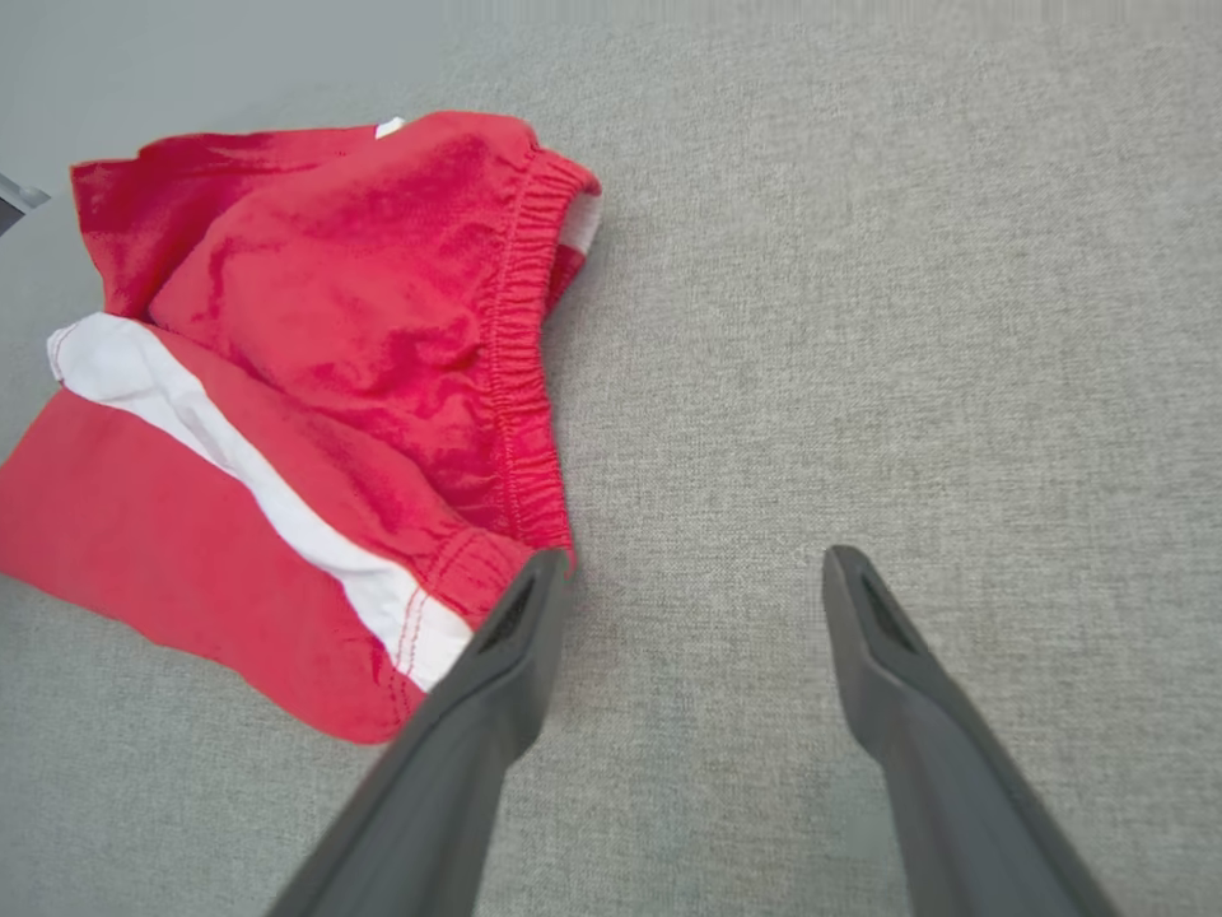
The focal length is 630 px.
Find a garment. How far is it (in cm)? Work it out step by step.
Position in the image: (289, 383)
Edge pixels: (224, 664), (401, 122)
Size in pixels = √((401 − 224)² + (664 − 122)²) = 570 px
Real size ≈ 18.8 cm
Distance = focal length × real size / size in pixels = 630 × 18.8 / 570 = 20.8 cm
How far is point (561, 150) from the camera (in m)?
0.242
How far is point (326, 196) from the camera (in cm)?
21.9
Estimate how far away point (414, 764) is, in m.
0.066
